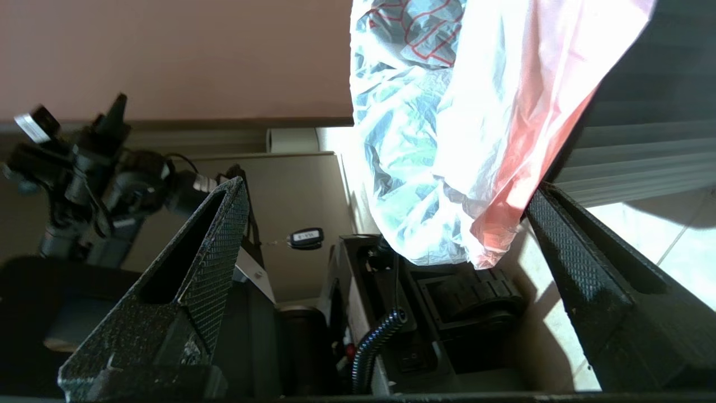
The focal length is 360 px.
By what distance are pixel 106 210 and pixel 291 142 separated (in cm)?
135.5

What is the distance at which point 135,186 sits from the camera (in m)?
0.564

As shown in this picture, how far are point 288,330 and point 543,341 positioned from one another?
353 millimetres

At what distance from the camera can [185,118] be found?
70.5cm

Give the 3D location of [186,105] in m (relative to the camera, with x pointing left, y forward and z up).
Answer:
(0.334, 0.700, 0.187)

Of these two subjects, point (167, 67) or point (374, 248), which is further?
point (167, 67)

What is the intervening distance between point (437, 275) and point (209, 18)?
1.934 feet

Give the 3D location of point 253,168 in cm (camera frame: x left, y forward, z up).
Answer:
(40.1, 136.6, 12.7)

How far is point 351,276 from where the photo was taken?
1.607ft

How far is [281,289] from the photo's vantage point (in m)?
1.236

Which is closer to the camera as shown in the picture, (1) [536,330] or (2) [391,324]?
(2) [391,324]

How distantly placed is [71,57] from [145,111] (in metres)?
0.130

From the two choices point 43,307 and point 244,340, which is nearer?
point 43,307

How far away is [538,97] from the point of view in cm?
9.9

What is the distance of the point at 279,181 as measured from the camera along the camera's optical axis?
1385mm

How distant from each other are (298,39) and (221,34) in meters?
0.143

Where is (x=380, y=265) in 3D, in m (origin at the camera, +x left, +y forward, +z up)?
(-0.028, 0.501, -0.087)

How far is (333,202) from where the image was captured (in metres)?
1.433

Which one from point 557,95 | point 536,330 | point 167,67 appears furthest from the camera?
point 167,67

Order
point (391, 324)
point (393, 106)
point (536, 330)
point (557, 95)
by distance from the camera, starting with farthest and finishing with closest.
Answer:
1. point (536, 330)
2. point (391, 324)
3. point (393, 106)
4. point (557, 95)

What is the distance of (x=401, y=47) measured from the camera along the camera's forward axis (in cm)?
30.2

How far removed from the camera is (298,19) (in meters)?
0.697

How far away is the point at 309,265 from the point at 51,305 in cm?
97.8
